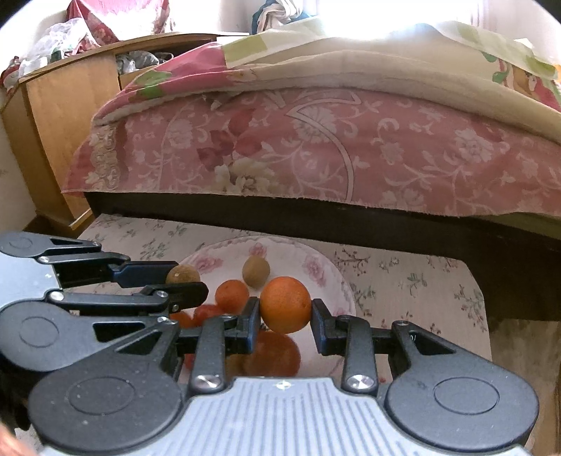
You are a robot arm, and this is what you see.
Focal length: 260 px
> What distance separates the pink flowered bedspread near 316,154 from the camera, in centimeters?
25.1 centimeters.
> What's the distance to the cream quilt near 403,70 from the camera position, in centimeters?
18.9 centimeters.
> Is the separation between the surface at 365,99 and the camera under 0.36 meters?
Yes.
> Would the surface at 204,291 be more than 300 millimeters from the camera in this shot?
No.
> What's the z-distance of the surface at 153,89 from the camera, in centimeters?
24.5 centimeters.
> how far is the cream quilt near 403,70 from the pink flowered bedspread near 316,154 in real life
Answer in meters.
0.127 meters.
